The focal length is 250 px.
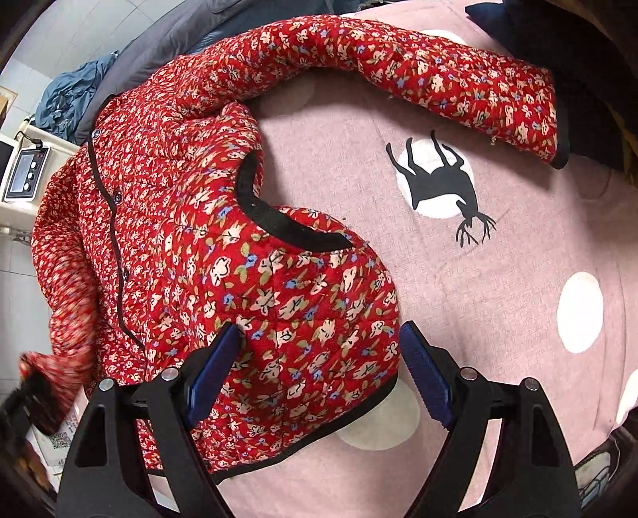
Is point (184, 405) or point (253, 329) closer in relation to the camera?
point (184, 405)

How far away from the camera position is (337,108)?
218mm

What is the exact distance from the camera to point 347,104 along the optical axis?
0.21 metres

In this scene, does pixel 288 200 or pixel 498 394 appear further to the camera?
pixel 288 200

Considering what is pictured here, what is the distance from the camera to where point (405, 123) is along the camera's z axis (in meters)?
0.19

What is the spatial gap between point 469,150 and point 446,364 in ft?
0.61

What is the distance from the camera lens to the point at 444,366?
8.0 cm

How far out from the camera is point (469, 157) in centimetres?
17.2

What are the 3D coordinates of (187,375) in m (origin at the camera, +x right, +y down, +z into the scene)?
(-0.048, 0.042, 0.074)

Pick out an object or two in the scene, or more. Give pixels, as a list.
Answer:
- pink spotted bedspread [499,287]
- grey garment [160,52]
- black collar [290,230]
- red floral jacket [223,247]

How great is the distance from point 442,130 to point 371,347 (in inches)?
7.71

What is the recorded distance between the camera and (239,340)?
11.8 centimetres

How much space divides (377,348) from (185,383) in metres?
0.12

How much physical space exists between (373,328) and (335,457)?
0.467ft

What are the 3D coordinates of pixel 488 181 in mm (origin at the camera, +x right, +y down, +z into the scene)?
(147, -70, 166)

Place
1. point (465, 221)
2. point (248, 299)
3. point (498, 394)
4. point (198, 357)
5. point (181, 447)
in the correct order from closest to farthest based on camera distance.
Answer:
point (181, 447), point (498, 394), point (198, 357), point (248, 299), point (465, 221)

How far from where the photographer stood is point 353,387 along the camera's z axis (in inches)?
5.94

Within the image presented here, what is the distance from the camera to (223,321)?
12.0 cm
